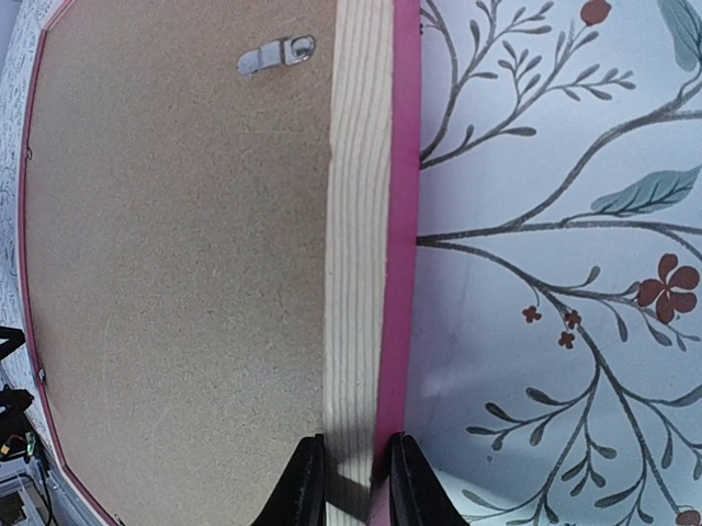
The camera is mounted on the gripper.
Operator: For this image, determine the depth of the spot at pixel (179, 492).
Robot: 14.3 cm or so.
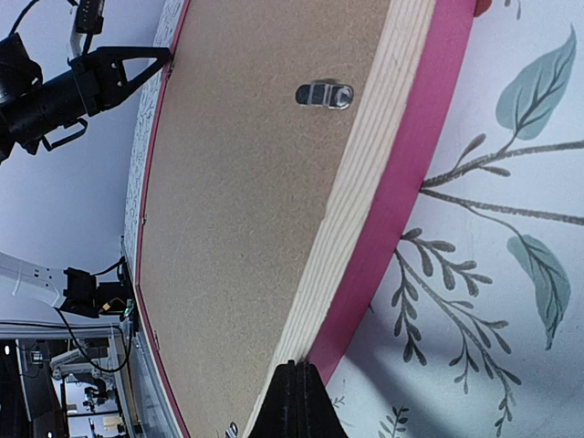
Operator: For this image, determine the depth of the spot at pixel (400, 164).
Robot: 7.4 cm or so.
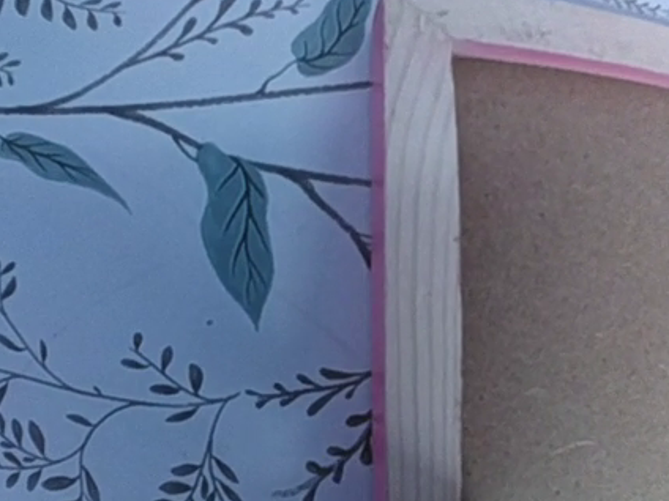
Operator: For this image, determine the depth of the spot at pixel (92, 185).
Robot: 11.4 cm or so.
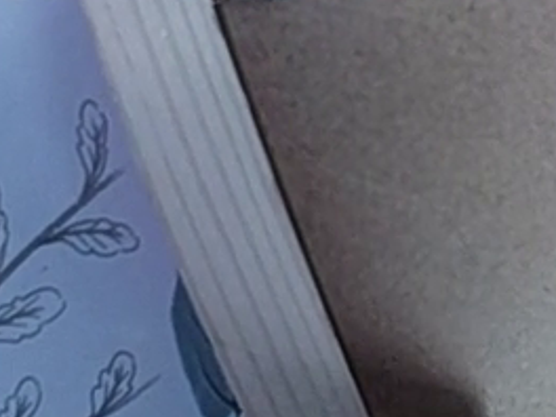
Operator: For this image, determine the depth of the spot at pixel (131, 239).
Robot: 10.2 cm or so.
